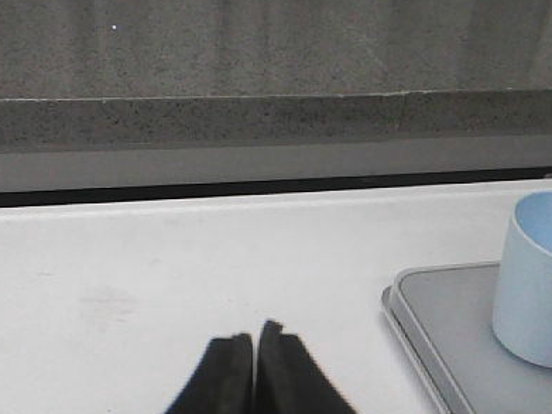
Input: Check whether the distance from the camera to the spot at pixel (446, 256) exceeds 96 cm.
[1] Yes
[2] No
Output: [2] No
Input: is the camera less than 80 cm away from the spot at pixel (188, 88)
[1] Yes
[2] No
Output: [1] Yes
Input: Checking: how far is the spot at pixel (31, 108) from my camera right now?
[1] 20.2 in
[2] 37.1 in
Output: [1] 20.2 in
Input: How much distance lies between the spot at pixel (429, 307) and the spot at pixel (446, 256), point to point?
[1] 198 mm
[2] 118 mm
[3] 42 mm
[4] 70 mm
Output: [2] 118 mm
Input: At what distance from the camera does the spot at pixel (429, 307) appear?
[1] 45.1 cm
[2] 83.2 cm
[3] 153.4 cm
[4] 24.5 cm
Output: [1] 45.1 cm
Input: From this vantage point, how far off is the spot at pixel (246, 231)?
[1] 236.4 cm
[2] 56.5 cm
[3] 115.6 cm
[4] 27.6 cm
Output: [2] 56.5 cm
